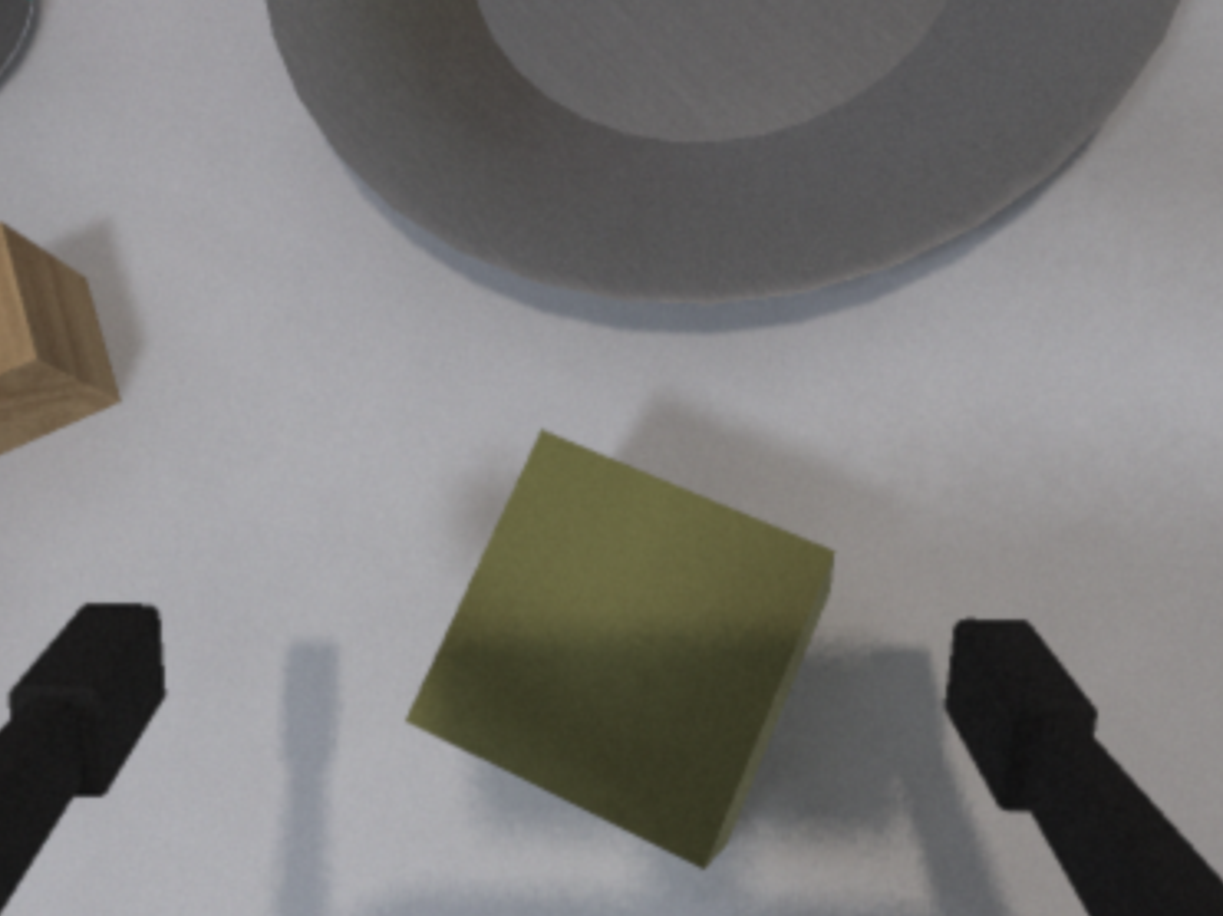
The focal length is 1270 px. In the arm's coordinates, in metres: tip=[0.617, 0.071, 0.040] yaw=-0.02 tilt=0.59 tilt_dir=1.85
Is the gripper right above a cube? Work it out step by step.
Cube: pixel (627, 647)
Going straight down, the gripper lands at: (601, 676)
Error right in the image ≈ 0.004 m
Error up in the image ≈ 0.003 m
Image right, in the arm's axes = (cos(yaw), sin(yaw)) = (cos(-0.02), sin(-0.02)) = (1.000, -0.020)
Image up, in the arm's axes = (-sin(yaw), cos(yaw)) = (0.020, 1.000)
Move = error right * image right + error up * image up = 0.004 * (1.000, -0.020) + 0.003 * (0.020, 1.000) = (0.004, 0.003) m
New position = tip + move = (0.617, 0.071) + (0.004, 0.003) = (0.621, 0.074) m
Distance to move = sqrt(0.004^2 + 0.003^2) = 0.005 m
Lined up (within 0.02 m)? 0.005 < 0.02, so yes
